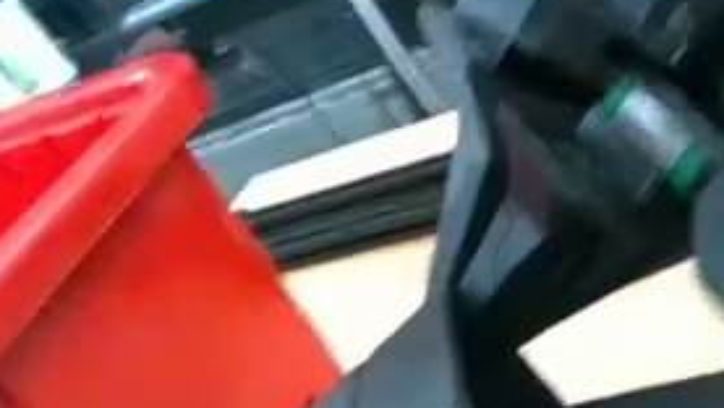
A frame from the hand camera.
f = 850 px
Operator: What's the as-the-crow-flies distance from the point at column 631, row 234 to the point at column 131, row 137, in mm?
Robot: About 208 mm.
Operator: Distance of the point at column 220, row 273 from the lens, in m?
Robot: About 0.350 m.
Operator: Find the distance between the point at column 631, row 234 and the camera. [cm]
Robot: About 14.5 cm.
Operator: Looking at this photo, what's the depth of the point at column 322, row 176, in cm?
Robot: About 76.3 cm.
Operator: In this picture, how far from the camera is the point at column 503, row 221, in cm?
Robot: About 17.0 cm.
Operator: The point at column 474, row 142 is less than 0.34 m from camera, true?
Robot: Yes.
